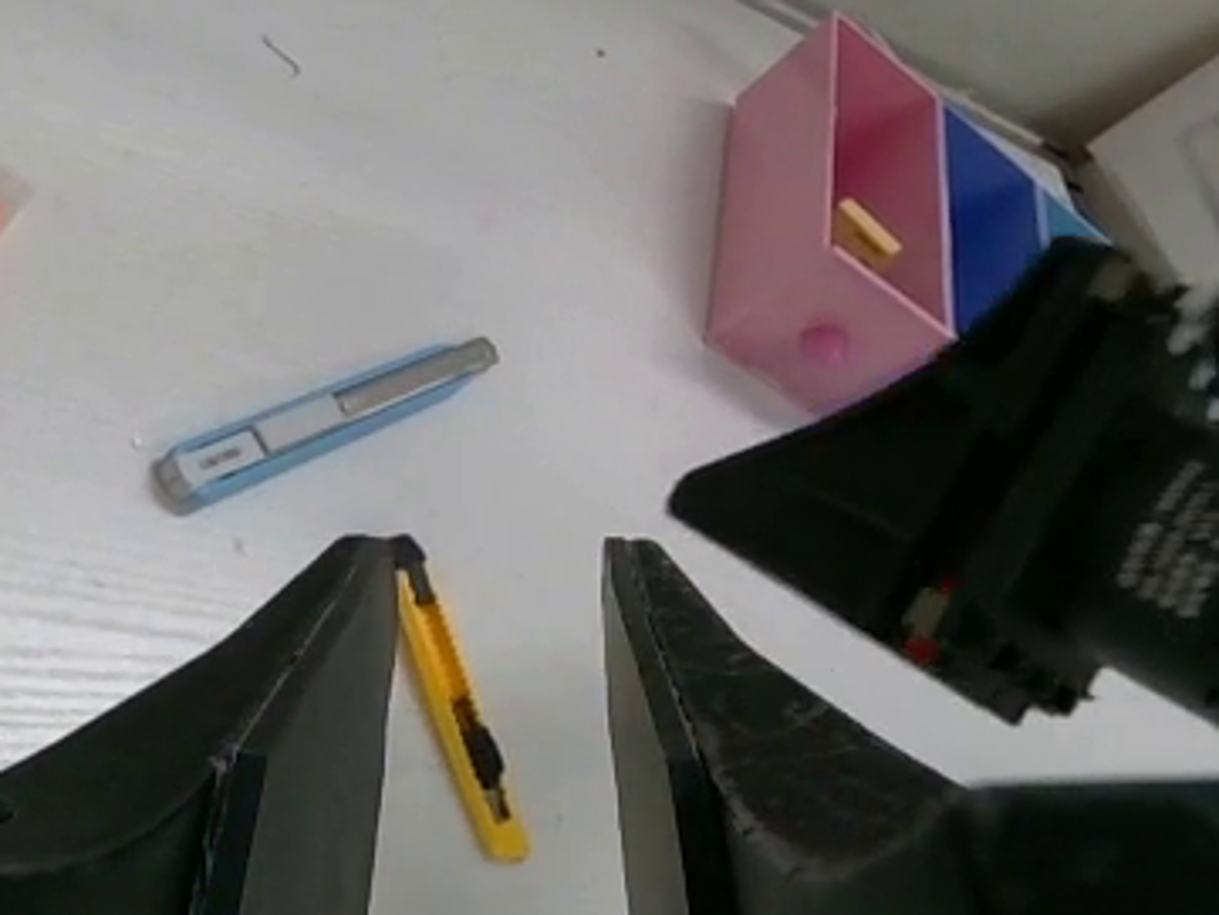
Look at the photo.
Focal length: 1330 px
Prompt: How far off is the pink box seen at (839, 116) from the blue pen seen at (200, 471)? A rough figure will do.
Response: About 16 inches

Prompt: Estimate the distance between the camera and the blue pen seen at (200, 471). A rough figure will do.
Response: About 15 inches

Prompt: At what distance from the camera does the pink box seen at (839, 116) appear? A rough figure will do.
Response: About 26 inches

